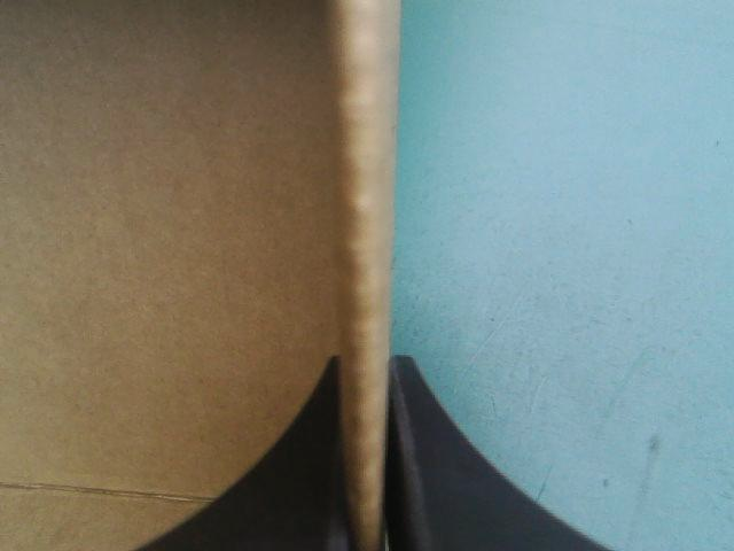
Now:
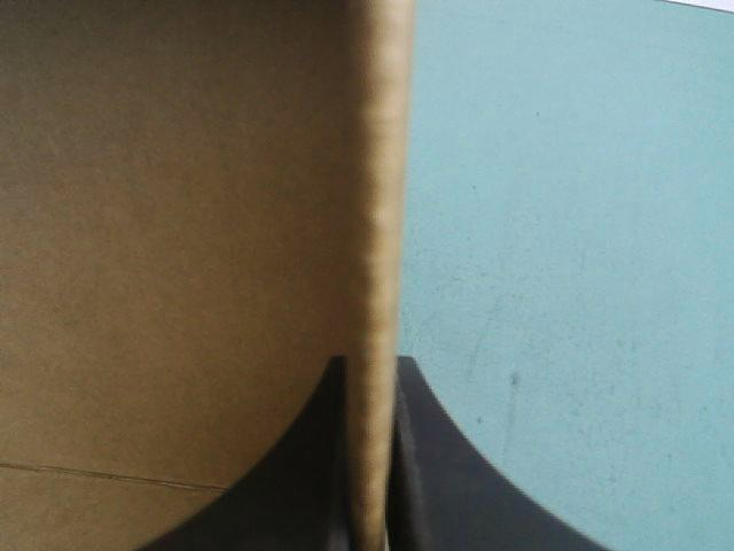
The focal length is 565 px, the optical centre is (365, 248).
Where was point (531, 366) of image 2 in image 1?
[677, 433]
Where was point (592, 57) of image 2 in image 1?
out of view
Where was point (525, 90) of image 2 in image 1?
[705, 114]
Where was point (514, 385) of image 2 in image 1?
[653, 450]
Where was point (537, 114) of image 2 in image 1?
[717, 143]
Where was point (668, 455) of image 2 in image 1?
out of view
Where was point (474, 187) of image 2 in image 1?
[629, 221]
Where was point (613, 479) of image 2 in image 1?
out of view
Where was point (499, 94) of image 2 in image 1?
[672, 118]
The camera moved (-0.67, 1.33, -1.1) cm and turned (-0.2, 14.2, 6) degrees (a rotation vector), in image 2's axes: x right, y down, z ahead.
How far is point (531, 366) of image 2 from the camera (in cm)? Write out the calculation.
In image 1: (677, 433)
Lens distortion: small
With the camera's turn undone = (677, 433) rotated by (0.2, -14.2, -6) degrees = (528, 389)
Parallax in y = 389 − 366 = 23 px
Pixels from centre = 389 − 248 = 141 px
Depth = (focal length × move down − pixels from centre × move ahead) / parallax = (565 × 1.33 − 141 × (-1.1)) / 23 = (751.45 − (-155.1)) / 23 = 906.55 / 23 = 39.4 cm
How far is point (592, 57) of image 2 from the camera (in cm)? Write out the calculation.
In image 1: out of view, so can't triangulate
Estimated depth ≈ 48.8 cm
